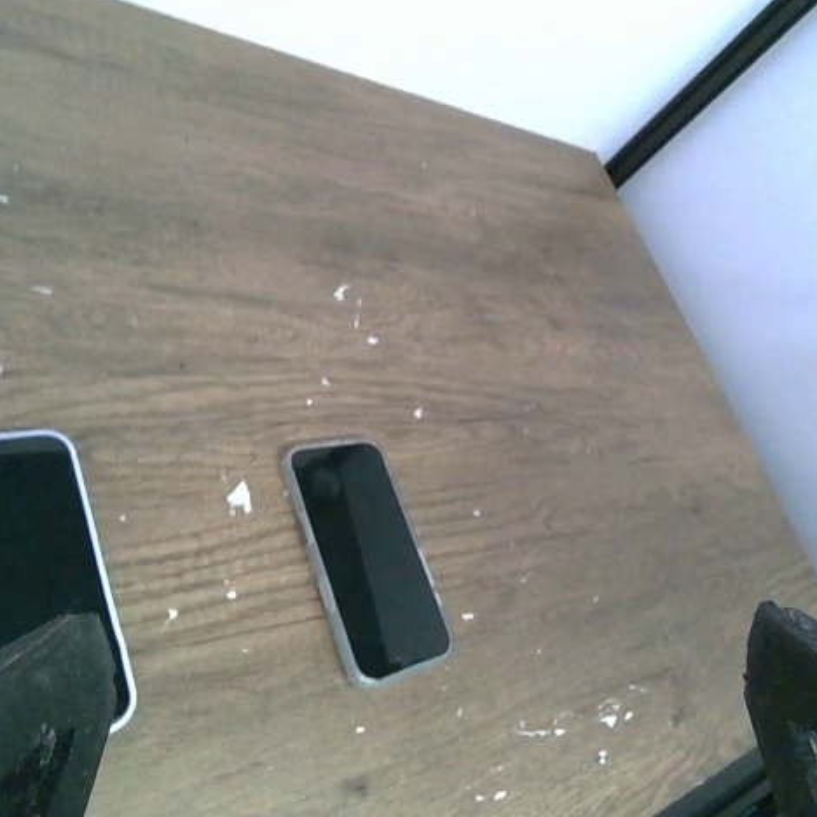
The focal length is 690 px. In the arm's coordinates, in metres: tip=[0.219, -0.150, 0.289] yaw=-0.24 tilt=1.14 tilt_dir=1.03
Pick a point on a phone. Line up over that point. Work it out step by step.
Phone: pixel (4, 559)
Going straight down, the gripper lands at: (75, 809)
Error right in the image ≈ -0.058 m
Error up in the image ≈ 0.096 m
Image right, in the arm's axes = (cos(yaw), sin(yaw)) = (cos(-0.24), sin(-0.24)) = (0.971, -0.238)
Image up, in the arm's axes = (-sin(yaw), cos(yaw)) = (0.238, 0.971)
Move = error right · image right + error up · image up = -0.058 · (0.971, -0.238) + 0.096 · (0.238, 0.971) = (-0.033, 0.107) m
Goal = tip + move = (0.219, -0.150) + (-0.033, 0.107) = (0.186, -0.043) m
Length of the move = √((-0.033)² + 0.107²) = 0.112 m
Already lined up (within 0.02 m)? 0.112 ≥ 0.02, so no
